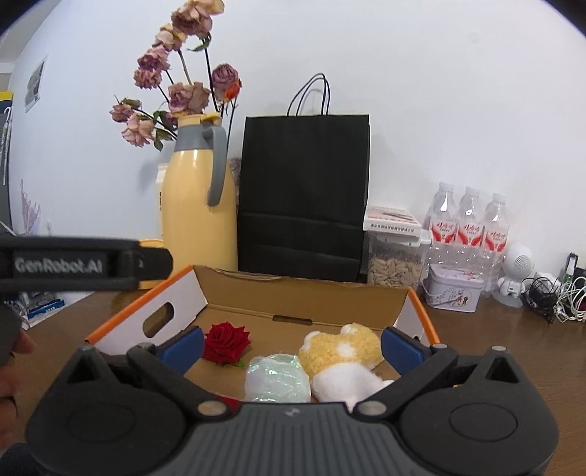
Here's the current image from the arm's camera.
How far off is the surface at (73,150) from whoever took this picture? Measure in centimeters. 84.0
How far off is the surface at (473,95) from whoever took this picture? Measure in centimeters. 41.0
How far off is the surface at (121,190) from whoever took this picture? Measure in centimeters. 79.8
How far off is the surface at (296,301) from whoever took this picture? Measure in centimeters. 38.9
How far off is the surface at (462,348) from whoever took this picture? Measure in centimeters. 33.3
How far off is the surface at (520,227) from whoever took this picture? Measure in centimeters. 45.9
